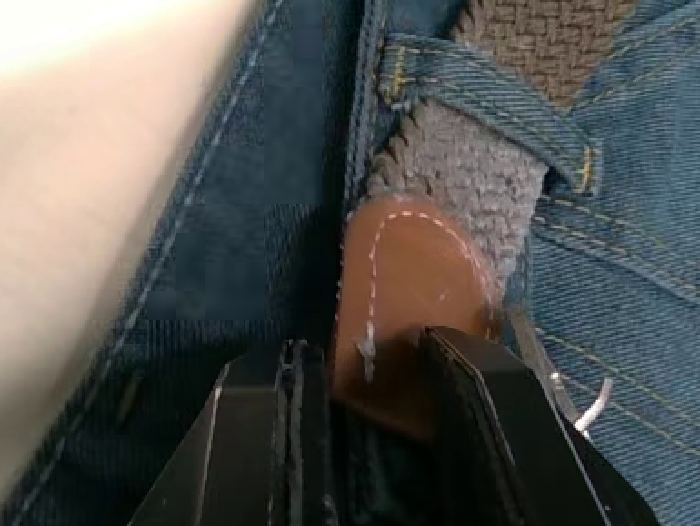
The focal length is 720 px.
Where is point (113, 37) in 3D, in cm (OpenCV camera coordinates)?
(-4.1, -3.9, 12.3)

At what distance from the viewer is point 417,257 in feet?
0.339

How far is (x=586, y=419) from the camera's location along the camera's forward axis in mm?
123

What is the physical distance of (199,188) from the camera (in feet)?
0.377

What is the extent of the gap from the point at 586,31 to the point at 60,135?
96 mm

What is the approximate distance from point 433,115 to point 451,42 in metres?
0.014

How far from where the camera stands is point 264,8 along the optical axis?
0.125 metres

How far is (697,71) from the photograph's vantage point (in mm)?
158

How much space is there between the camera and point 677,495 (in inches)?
5.03

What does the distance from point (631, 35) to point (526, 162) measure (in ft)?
0.168

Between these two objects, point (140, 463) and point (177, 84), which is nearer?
point (140, 463)

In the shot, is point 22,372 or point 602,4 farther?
point 602,4

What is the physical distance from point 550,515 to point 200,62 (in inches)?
3.81

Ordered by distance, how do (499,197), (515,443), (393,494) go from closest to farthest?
(515,443) < (393,494) < (499,197)

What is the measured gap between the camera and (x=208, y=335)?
10.8 cm

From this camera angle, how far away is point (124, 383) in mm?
102

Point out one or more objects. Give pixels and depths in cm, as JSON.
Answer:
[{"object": "braided belt", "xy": [419, 277], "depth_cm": 10.2}]

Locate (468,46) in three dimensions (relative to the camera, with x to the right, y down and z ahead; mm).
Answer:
(19, -36, 120)
